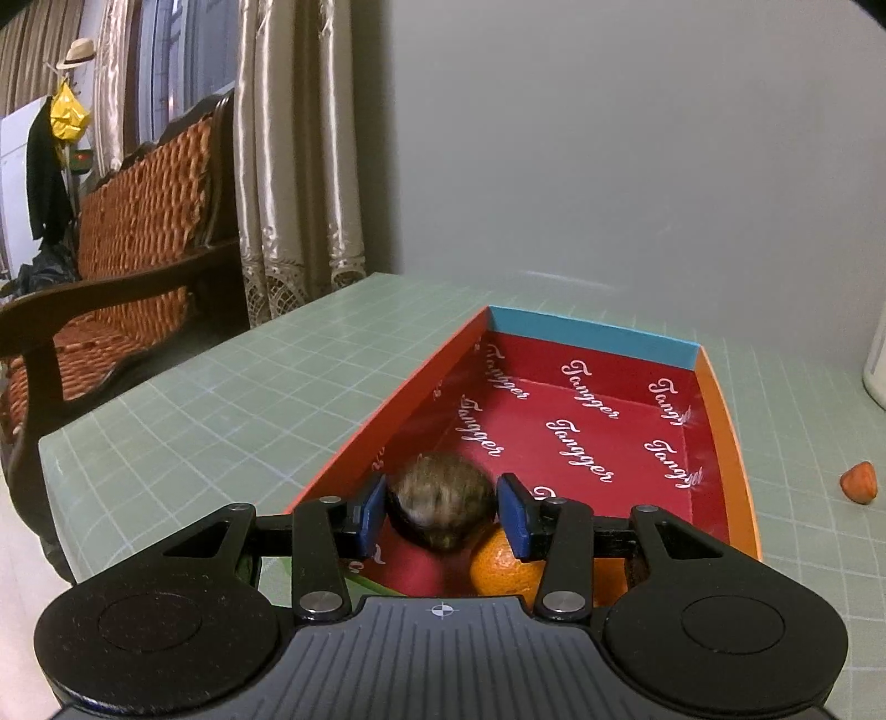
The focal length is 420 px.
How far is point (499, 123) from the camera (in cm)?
49.2
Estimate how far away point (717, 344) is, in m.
0.398
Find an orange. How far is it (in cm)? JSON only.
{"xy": [501, 574], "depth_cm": 13.7}
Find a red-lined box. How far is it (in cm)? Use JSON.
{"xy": [582, 344], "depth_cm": 29.3}
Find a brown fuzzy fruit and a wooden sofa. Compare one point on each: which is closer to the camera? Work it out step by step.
Brown fuzzy fruit: pixel (441, 493), depth ≈ 13.3 cm
Wooden sofa: pixel (139, 222), depth ≈ 83.9 cm
Compare the depths: 13.3 < 83.9
Answer: brown fuzzy fruit
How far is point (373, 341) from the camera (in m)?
0.400
